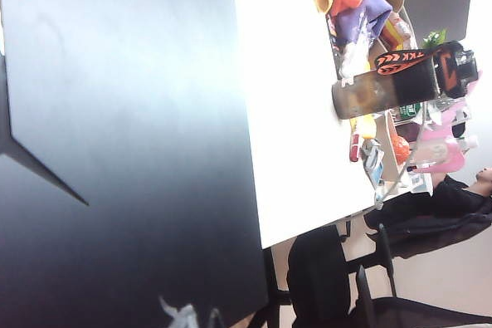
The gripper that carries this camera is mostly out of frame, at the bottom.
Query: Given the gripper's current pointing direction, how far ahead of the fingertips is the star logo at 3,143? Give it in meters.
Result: Measured along the approach axis, the fingertips are short of the star logo at 3,143 by 0.048 m.
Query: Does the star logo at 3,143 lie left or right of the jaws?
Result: For alignment with the star logo at 3,143, the direction of travel is left.
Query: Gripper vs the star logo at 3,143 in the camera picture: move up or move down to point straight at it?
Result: For the fingers to point right at the star logo at 3,143, the wrist-cam view says move up.
